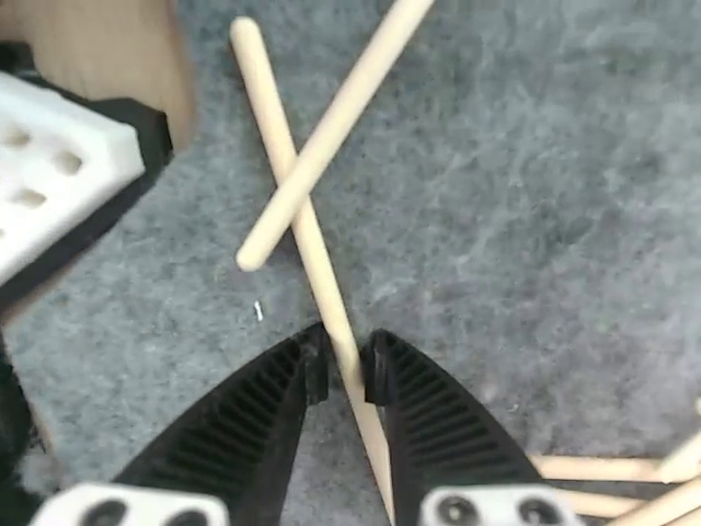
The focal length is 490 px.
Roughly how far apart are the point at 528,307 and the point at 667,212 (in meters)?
0.037

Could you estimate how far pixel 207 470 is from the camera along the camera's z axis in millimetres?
84

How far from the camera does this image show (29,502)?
125 millimetres

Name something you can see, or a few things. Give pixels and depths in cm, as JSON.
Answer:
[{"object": "chopstick", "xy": [295, 185], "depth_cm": 9.9}]

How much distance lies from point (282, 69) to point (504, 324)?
0.076m

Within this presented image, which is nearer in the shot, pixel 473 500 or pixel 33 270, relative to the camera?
pixel 473 500

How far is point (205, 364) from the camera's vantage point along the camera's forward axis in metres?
0.118

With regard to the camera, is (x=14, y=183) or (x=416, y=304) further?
(x=416, y=304)

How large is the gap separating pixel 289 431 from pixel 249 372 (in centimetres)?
1.5

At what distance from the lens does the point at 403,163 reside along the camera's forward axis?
0.105 metres

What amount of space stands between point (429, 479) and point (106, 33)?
0.100m

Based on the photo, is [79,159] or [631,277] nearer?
[79,159]

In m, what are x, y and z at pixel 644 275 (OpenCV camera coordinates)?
(0.066, 0.003, 0.116)

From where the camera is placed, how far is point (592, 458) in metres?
0.133

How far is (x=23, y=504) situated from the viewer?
0.409 feet

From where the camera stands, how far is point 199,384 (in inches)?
4.72

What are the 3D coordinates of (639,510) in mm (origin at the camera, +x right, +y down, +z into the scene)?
(75, 67, 134)

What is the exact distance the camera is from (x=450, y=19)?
9.6 cm
